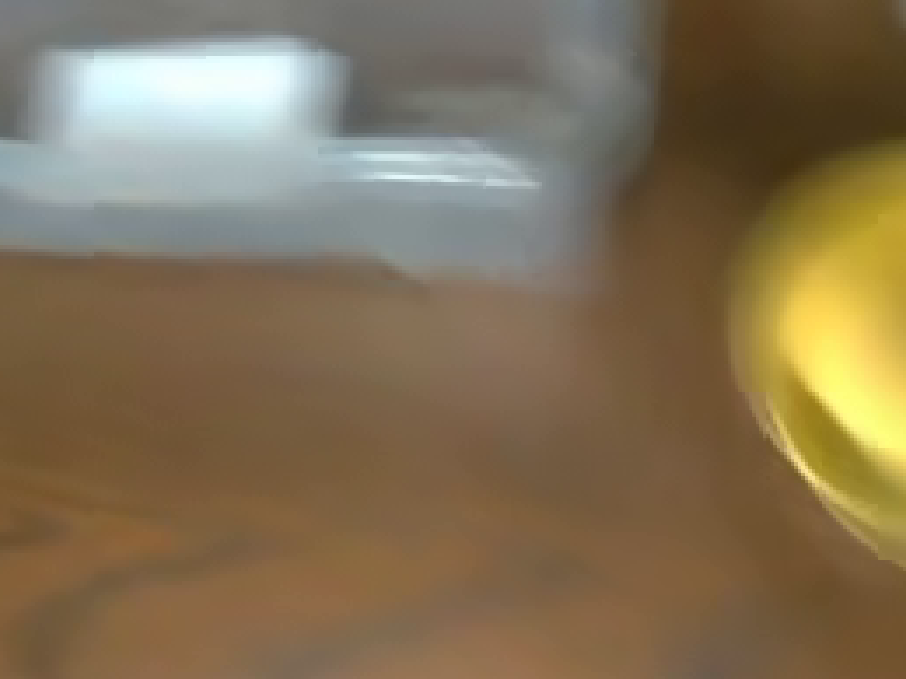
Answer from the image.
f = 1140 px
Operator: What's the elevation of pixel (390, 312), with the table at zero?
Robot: around 0.0 cm
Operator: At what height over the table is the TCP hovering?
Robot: around 29.3 cm
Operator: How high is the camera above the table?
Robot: around 39.2 cm
